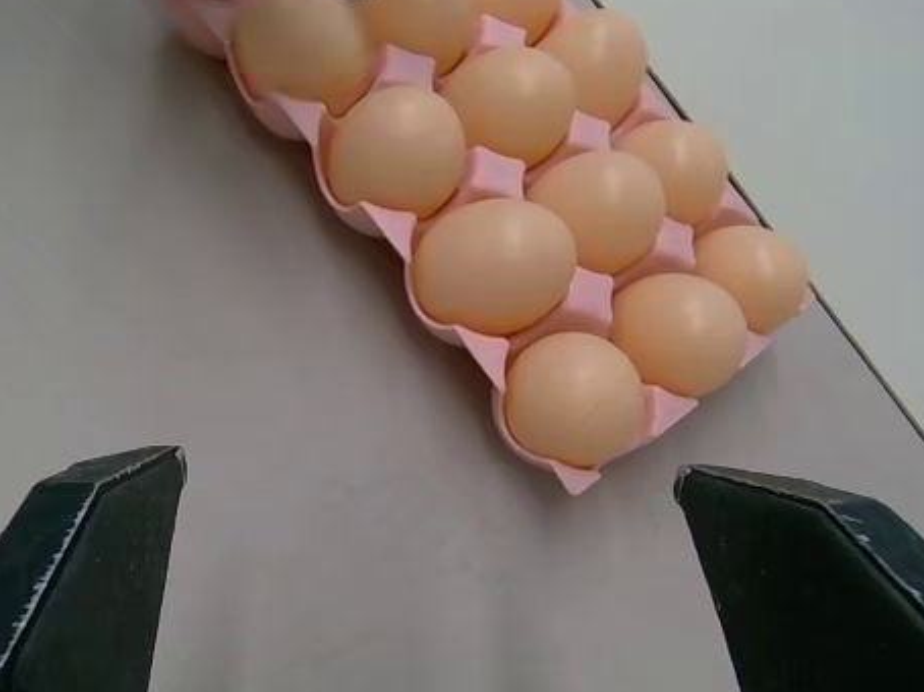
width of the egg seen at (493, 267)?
~4.5 centimeters
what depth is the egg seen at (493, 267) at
~22.3 centimeters
